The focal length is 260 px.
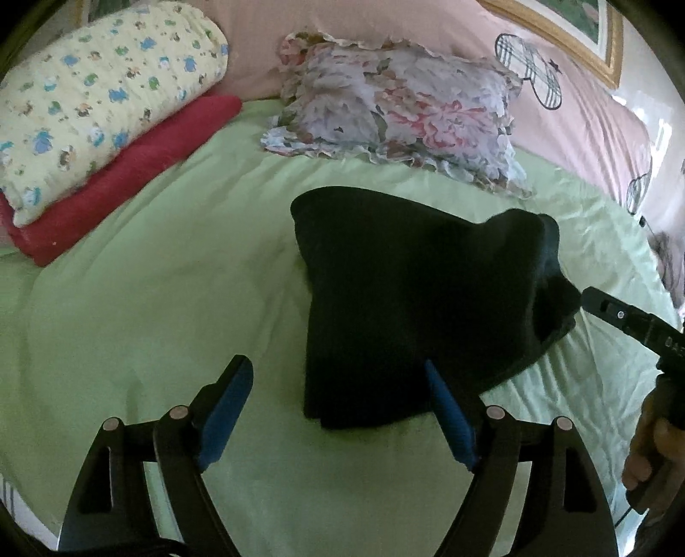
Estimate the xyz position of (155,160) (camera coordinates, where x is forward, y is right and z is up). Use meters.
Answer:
(0.288, -0.267, 0.188)

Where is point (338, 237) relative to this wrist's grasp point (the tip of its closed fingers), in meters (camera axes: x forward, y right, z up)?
(0.020, 0.001, 0.064)

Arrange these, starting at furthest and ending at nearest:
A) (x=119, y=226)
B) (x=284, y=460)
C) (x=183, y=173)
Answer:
(x=183, y=173) > (x=119, y=226) > (x=284, y=460)

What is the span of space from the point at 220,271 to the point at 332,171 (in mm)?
205

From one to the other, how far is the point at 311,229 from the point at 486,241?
0.401 feet

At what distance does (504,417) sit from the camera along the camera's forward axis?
0.066m

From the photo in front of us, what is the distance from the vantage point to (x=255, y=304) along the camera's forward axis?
191 millimetres

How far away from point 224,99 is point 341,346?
529 mm

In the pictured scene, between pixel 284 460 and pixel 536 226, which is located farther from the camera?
pixel 536 226

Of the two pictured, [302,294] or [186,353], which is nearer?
[186,353]

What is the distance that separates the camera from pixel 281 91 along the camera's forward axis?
407 mm

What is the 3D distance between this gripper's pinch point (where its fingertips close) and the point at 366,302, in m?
0.032

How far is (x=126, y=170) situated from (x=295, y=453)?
39.5 centimetres

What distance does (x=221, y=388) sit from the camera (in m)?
0.085

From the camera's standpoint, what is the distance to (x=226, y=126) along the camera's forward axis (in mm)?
400

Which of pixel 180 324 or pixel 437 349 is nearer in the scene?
pixel 437 349

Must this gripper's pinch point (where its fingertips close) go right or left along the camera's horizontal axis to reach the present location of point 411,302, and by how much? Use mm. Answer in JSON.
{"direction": "right", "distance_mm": 40}

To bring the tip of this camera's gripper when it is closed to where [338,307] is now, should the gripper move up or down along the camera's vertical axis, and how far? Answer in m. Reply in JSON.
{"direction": "up", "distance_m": 0.025}

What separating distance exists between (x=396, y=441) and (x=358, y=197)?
15.7 cm

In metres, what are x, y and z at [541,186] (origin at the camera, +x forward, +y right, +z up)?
(0.385, 0.413, 0.207)

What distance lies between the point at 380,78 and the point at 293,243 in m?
0.325

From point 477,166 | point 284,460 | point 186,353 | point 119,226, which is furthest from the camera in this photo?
point 477,166

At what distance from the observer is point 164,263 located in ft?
0.665

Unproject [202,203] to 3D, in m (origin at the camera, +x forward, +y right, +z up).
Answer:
(0.259, -0.151, 0.095)

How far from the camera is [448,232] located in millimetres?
167

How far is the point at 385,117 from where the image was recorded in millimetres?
331

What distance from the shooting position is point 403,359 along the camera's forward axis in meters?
0.121
